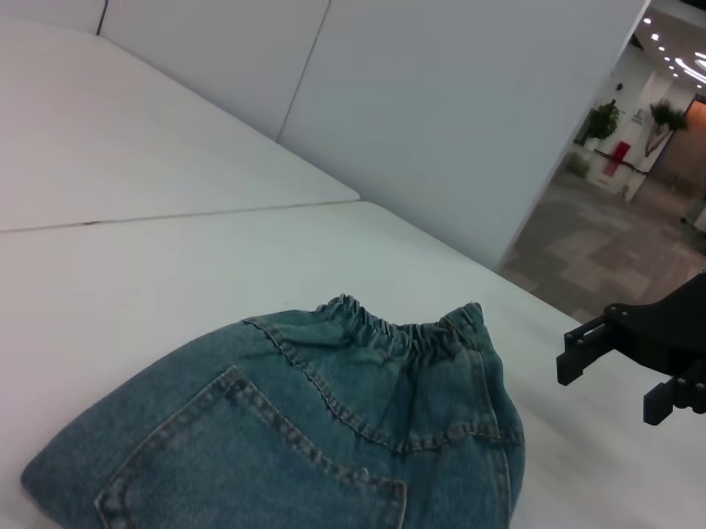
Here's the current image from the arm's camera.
- distance from camera to the spot at x=515, y=133?
- 844 mm.
- Is it more than 1000 mm from the camera to the spot at x=52, y=90? (Y/N)
- N.
- Determine whether the spot at x=412, y=55 is positioned farther from the camera than the spot at x=164, y=496. (Y/N)
- Y.
- Length of the straight line joining the spot at x=682, y=190 and the spot at x=515, y=133?
- 5593 mm.
- What's the length of the vector from the spot at x=217, y=151 to the spot at x=412, y=55?
- 286 mm.
- The spot at x=217, y=151: more than 400 mm from the lens or not? (Y/N)
- Y.
- Camera distance of the spot at x=515, y=76?
- 832 mm.
- depth from camera for the spot at x=682, y=190
- 5751 mm.
